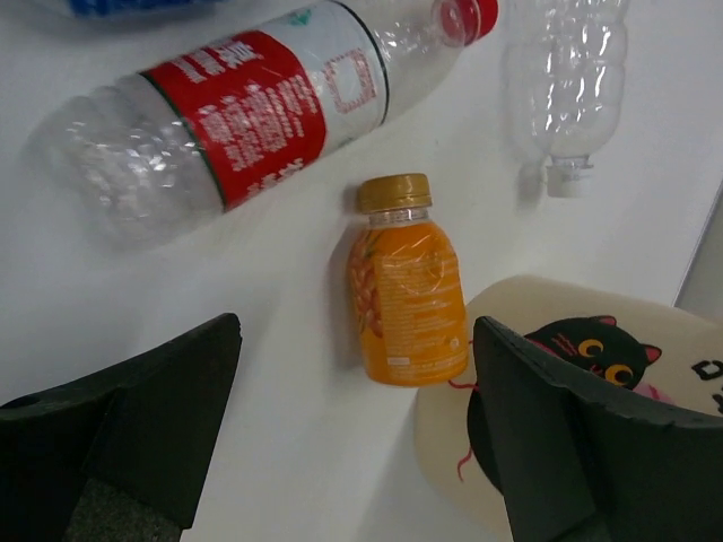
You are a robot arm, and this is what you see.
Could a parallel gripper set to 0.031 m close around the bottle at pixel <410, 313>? No
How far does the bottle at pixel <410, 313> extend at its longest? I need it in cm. Approx. 11.6 cm
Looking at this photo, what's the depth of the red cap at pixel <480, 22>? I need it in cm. Approx. 24.6 cm
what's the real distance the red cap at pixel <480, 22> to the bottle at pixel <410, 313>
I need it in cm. Approx. 16.7 cm
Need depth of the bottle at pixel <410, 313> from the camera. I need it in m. Approx. 0.237 m
